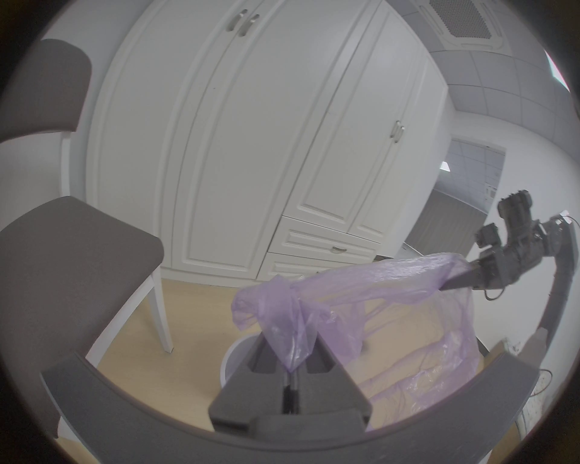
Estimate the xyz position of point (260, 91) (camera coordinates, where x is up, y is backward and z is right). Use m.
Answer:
(0.446, -0.386, -0.093)

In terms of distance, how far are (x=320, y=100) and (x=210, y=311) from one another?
37.03 inches

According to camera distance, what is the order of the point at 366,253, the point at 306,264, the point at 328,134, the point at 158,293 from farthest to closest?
the point at 366,253
the point at 306,264
the point at 328,134
the point at 158,293

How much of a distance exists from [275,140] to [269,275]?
613mm

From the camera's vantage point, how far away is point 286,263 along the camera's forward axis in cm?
78.1

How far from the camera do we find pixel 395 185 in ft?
2.594

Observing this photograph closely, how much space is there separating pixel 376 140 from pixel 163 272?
3.768 ft

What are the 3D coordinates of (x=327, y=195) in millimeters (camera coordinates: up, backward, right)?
(162, -667, 166)

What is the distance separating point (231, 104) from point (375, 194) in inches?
30.36

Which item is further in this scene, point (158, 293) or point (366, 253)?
point (366, 253)

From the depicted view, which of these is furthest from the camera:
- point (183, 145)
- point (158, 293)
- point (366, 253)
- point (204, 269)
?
point (366, 253)

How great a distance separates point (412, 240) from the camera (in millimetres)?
5562

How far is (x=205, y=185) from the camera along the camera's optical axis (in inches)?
18.90

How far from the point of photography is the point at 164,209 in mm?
460

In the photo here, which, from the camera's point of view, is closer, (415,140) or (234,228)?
(234,228)

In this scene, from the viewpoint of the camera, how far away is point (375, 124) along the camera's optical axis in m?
0.561

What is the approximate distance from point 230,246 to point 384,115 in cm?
92.0

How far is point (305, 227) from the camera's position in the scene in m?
0.702

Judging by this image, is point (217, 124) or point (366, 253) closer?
point (217, 124)

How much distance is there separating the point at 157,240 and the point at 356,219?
32.62 inches

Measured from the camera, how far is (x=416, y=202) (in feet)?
6.415

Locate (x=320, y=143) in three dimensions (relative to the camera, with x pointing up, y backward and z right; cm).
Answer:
(34.1, -53.9, 11.8)

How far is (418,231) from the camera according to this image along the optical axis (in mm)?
5359
